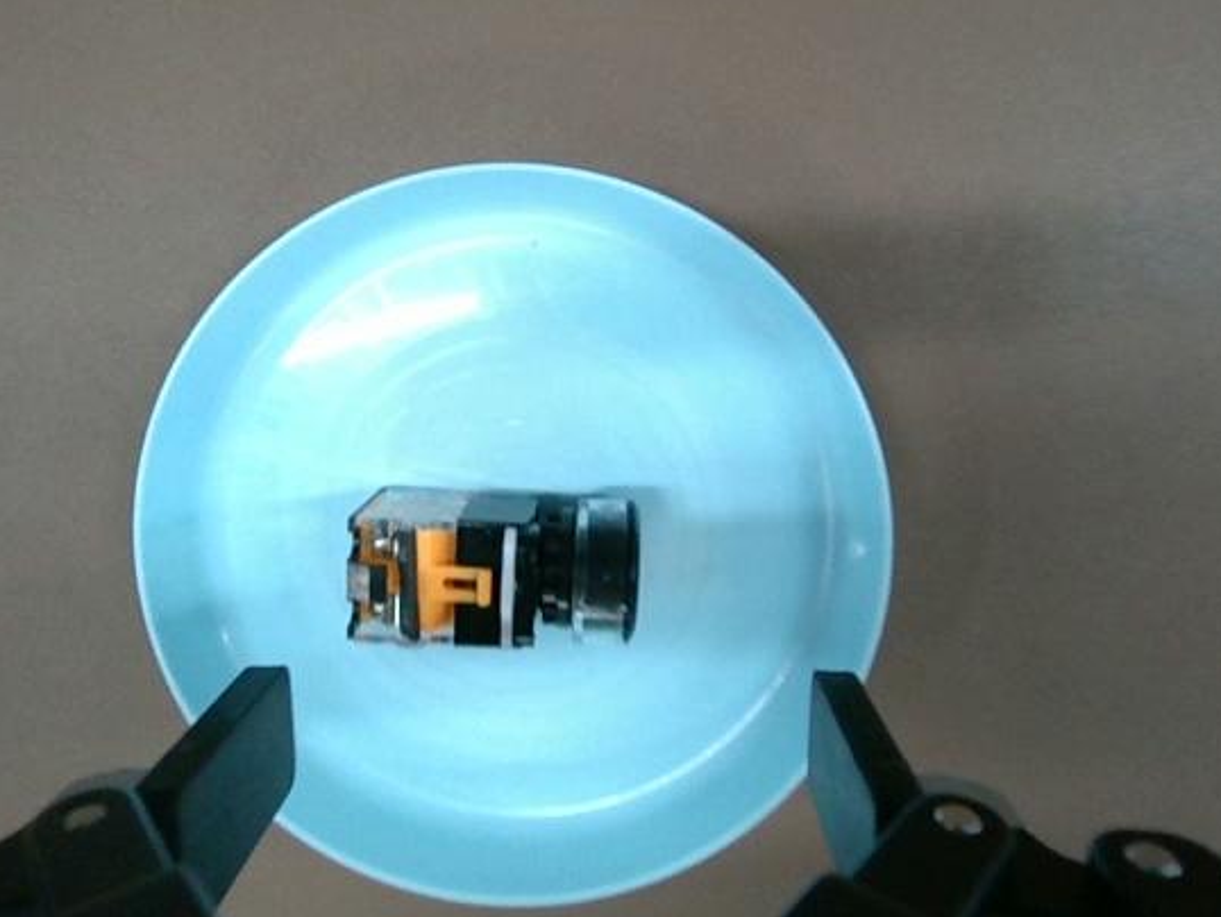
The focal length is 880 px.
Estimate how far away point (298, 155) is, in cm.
22.4
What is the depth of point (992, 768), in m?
0.238
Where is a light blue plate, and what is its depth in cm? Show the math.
Pixel: (475, 325)
Edges: (269, 251), (763, 813)
Size in pixels = √((763 - 269)² + (813 - 251)²) = 748 px
Physical size ≈ 18.6 cm
Depth = focal length · physical size / size in pixels = 880 · 18.6 / 748 = 21.9 cm
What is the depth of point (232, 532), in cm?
22.3
